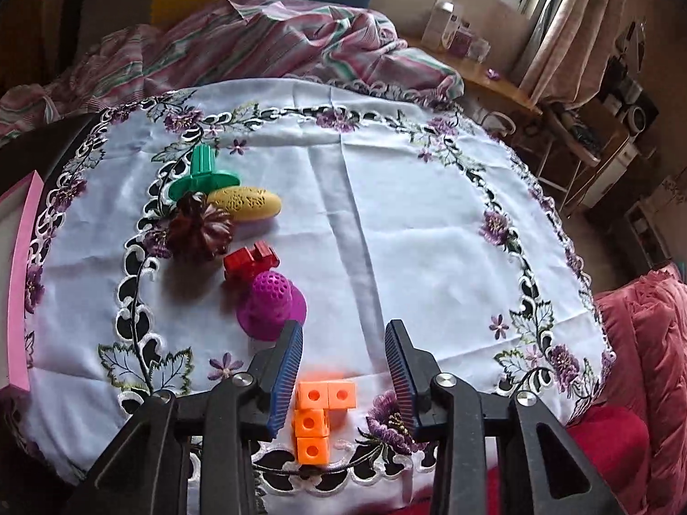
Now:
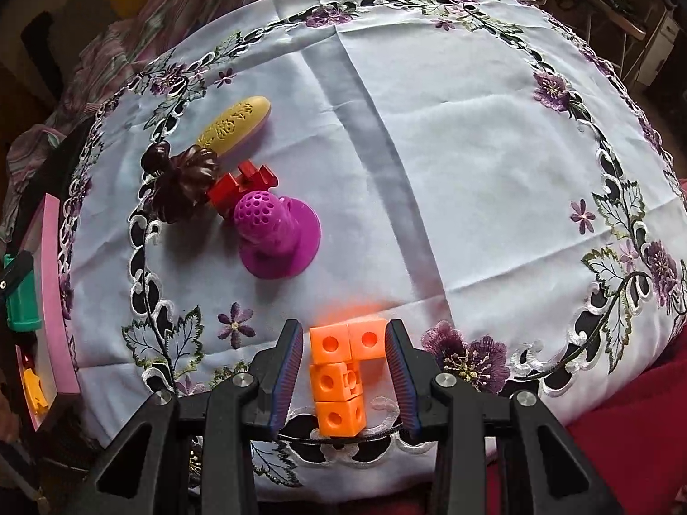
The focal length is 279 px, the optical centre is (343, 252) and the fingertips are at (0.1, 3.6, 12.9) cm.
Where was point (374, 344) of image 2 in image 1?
[345, 398]
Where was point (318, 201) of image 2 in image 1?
[307, 288]
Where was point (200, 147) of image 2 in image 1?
[216, 206]
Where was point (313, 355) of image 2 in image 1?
[299, 402]
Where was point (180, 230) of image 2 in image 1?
[179, 273]
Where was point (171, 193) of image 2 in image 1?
[189, 238]
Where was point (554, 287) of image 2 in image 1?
[470, 375]
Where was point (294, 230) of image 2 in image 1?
[291, 307]
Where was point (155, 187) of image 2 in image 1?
[163, 226]
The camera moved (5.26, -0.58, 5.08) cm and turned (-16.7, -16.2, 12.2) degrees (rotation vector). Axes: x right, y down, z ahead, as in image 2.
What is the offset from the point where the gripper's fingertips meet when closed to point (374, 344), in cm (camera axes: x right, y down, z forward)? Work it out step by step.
In image 1: (345, 398)
Lens distortion: noticeable, but triangulation still works here
Corrected for the turn = (345, 398) rotated by (16.7, 16.2, -12.2) degrees = (444, 299)
Shift in x = 444 - 374 = 70 px
Pixels from centre = 444 - 343 = 101 px
Depth = (focal length * move right - pixels from centre * move ahead) / shift = (279 * 5.26 - 101 * 5.08) / 70 = (1467.54 - 513.08) / 70 = 954.46 / 70 = 13.6 cm
Right of the camera ~ 1.6 cm
Down from the camera ~ 4.7 cm
Offset = (right, down, depth) - fingertips = (1.6, 4.7, 13.6) - (0.1, 3.6, 12.9) = (1.5, 1.1, 0.7) cm
Between the fingers? maybe
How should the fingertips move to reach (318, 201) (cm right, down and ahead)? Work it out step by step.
In image 1: (307, 288)
Lens distortion: small
Corrected for the turn = (307, 288) rotated by (16.7, 16.2, -12.2) degrees = (386, 204)
Shift in x = 386 - 318 = 68 px
Pixels from centre = 386 - 343 = 43 px
Depth = (focal length * move right - pixels from centre * move ahead) / shift = (279 * 5.26 - 43 * 5.08) / 68 = (1467.54 - 218.44) / 68 = 1249.1 / 68 = 18.4 cm
Right of the camera = (x - centre x) * depth / focal length = (318 - 343) * 18.4 / 279 = -1.6 cm
Down from the camera = (y - centre y) * depth / focal length = (201 - 252) * 18.4 / 279 = -3.4 cm
Offset = (right, down, depth) - fingertips = (-1.6, -3.4, 18.4) - (0.1, 3.6, 12.9) = (-1.7, -7.0, 5.5) cm
Between the fingers? no
